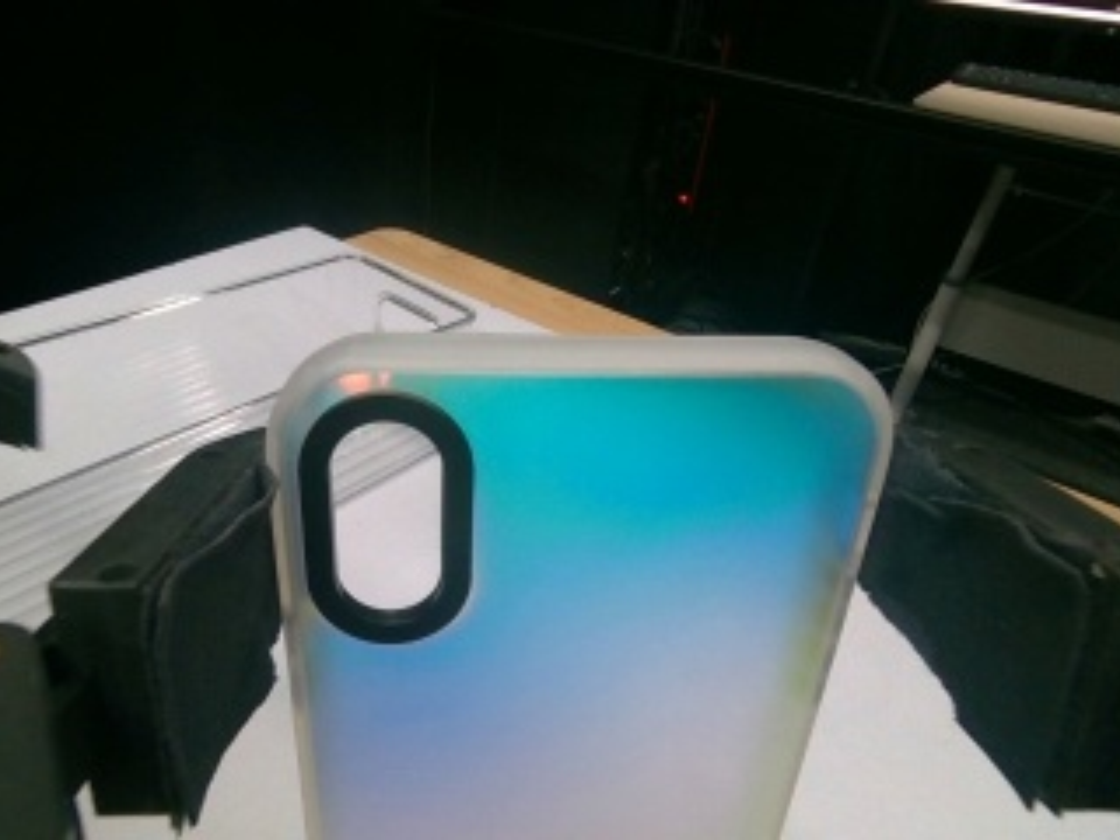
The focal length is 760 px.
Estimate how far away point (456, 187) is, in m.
1.587
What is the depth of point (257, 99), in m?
1.092
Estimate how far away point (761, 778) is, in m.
0.102
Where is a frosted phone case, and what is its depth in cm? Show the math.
Position in the image: (575, 701)
Edge pixels: (281, 588), (848, 588)
Span in pixels = 848 − 281 = 567 px
True span ≈ 6.6 cm
Depth = focal length × true span ÷ span in pixels = 760 × 6.6 ÷ 567 = 8.8 cm
